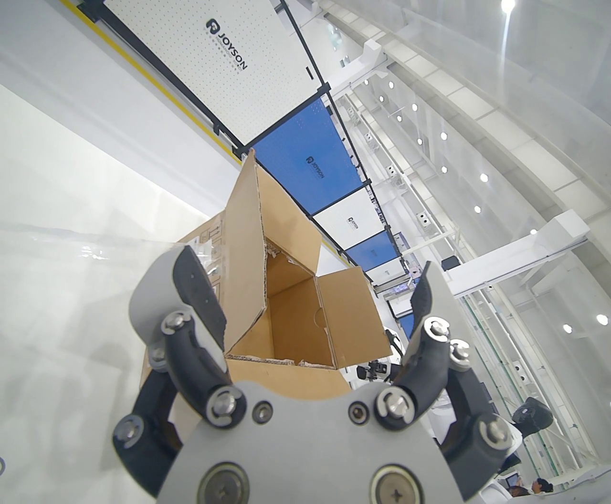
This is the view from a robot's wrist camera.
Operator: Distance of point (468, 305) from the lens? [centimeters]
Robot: Estimated at 627.4 cm.
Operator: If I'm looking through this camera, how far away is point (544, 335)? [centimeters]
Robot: 530.7 cm.
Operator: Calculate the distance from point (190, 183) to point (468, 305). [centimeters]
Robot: Around 732.6 cm, point to point.
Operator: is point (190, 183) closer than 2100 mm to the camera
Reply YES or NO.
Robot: YES
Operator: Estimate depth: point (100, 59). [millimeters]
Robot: Maybe 1278 mm.
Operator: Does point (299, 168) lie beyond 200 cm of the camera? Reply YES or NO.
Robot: YES
